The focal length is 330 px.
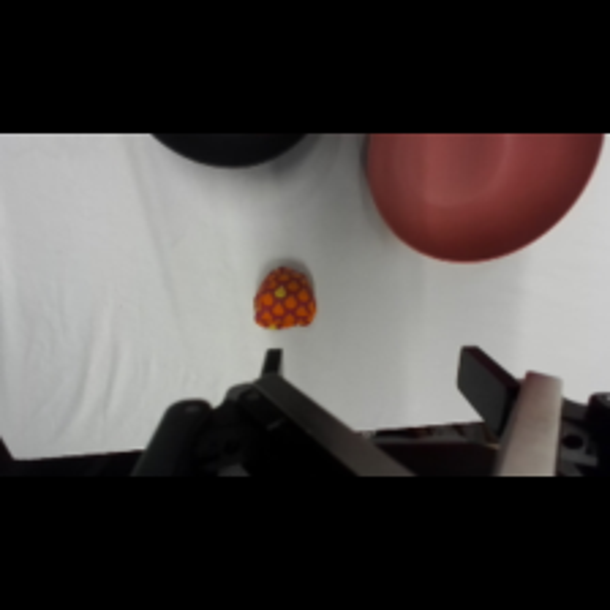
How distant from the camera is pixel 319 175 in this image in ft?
1.046

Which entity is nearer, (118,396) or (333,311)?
(333,311)

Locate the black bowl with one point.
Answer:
(224, 145)

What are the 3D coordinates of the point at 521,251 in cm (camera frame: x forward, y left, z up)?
(33.8, -22.1, 5.9)

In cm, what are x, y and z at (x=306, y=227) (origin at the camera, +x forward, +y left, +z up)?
(33.7, 0.0, 8.4)

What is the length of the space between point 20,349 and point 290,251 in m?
0.356

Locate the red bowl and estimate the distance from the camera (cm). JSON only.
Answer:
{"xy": [477, 191], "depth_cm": 31.4}

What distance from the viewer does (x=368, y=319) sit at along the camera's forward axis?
1.219 feet

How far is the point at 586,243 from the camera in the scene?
13.06 inches

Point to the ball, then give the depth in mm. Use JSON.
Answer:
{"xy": [284, 298], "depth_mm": 313}

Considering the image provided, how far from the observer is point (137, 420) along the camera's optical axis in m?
0.437

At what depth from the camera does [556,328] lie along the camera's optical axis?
36.6 cm

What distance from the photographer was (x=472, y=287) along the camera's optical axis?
353mm

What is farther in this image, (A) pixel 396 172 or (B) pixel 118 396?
(B) pixel 118 396

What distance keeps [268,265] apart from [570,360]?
36.2 centimetres

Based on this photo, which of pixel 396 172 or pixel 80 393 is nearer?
pixel 396 172

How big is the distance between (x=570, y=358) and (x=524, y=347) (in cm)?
5.6

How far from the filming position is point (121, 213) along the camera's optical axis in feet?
1.114

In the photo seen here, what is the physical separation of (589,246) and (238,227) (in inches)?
14.06

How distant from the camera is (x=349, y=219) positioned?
0.333m
